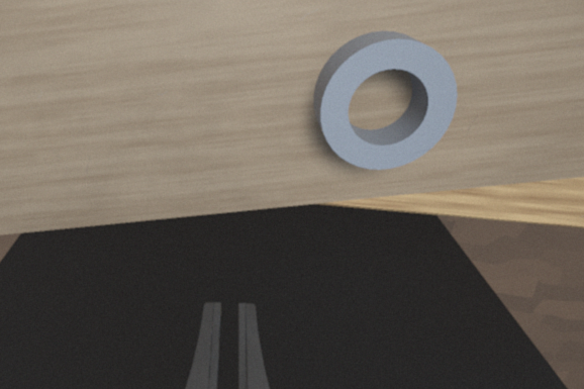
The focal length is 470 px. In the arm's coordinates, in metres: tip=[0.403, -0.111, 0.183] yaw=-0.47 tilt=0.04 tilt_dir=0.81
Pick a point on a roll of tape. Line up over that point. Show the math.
Roll of tape: at (416, 117)
Where the gripper would land: (230, 170)
Gap right in the picture ≈ 0.078 m
Gap up in the picture ≈ 0.033 m
Picture right, in the arm's axes = (cos(yaw), sin(yaw)) = (cos(-0.47), sin(-0.47)) = (0.892, -0.453)
Picture up, in the arm's axes = (-sin(yaw), cos(yaw)) = (0.453, 0.892)
Move = gap right · picture right + gap up · picture up = 0.078 · (0.892, -0.453) + 0.033 · (0.453, 0.892) = (0.085, -0.006) m
New position = tip + move = (0.403, -0.111) + (0.085, -0.006) = (0.488, -0.117) m
Distance to move = √(0.085² + (-0.006)²) = 0.085 m
Lined up before moving (within 0.02 m)? 0.085 ≥ 0.02, so no
